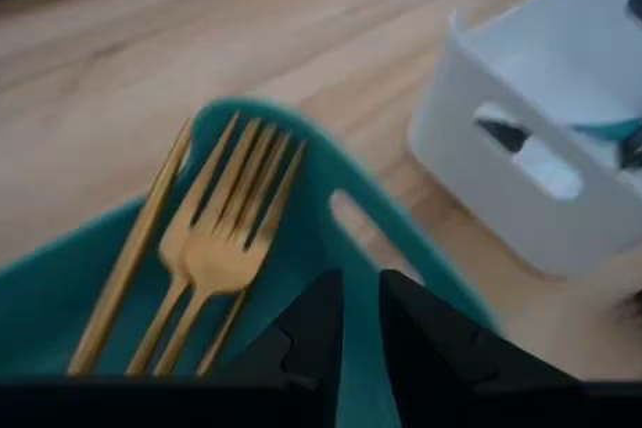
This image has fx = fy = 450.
Question: In the camera image, which side of the teal bin seen at 4,337 is the gripper on: left or right?
Answer: Right

Question: The teal-handled fork seen at 635,137 right or left of gripper?
Answer: Right

Question: Which way in the image, up or down, should the robot move the teal bin seen at 4,337 to put it at the teal-handled fork seen at 635,137?
Answer: Up

Question: What depth direction, closer to the camera or farther from it, takes the teal-handled fork seen at 635,137 to the teal bin seen at 4,337?
Answer: Closer

